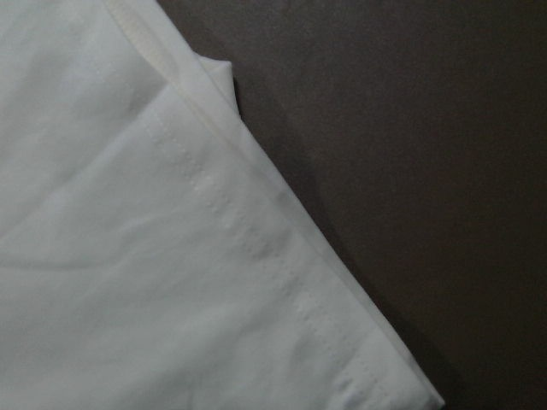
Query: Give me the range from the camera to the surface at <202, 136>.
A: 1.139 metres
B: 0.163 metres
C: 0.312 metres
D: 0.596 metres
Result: B
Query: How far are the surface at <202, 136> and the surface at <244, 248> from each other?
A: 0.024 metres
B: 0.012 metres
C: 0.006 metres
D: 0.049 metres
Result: D
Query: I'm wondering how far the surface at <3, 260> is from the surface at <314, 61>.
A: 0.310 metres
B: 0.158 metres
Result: B
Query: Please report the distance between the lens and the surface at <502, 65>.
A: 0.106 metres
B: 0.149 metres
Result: B
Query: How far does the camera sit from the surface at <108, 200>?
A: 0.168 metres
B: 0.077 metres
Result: A
